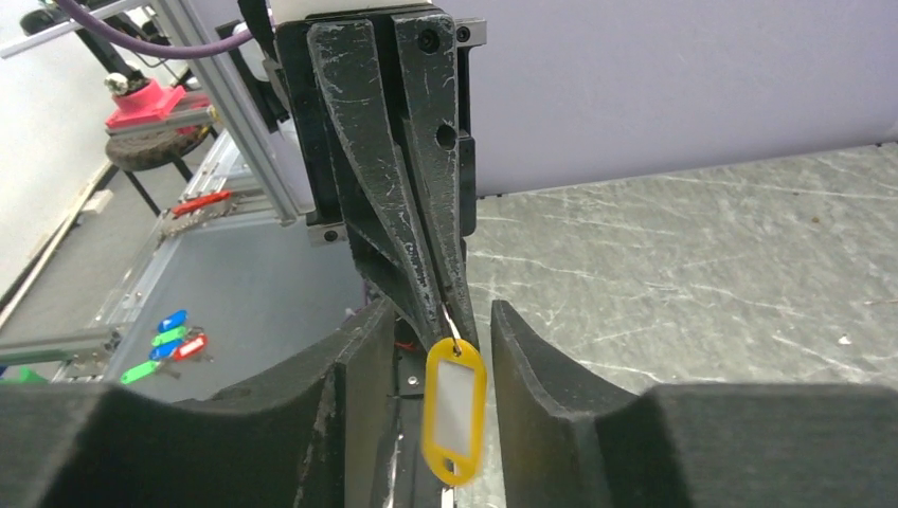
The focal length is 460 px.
Q: Which direction and how far sideways to align the fingertips with the yellow tag located at [456, 370]? Tell me briefly.
A: 6 mm to the right, roughly.
